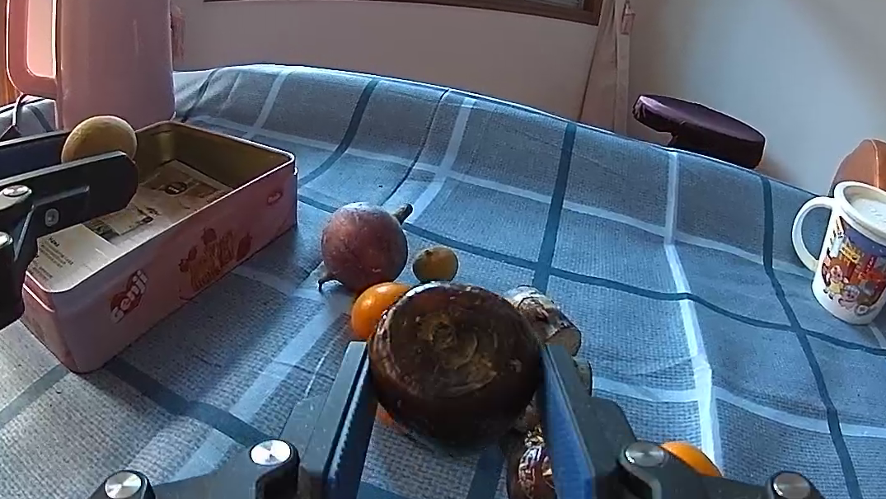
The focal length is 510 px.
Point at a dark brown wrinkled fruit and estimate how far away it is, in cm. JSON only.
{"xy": [453, 355], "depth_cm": 10.7}
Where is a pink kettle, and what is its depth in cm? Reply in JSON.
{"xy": [100, 54], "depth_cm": 38.1}
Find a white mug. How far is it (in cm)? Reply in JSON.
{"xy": [874, 233], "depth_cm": 28.9}
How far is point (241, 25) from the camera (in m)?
1.14
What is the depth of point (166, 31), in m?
0.44
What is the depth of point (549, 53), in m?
2.09
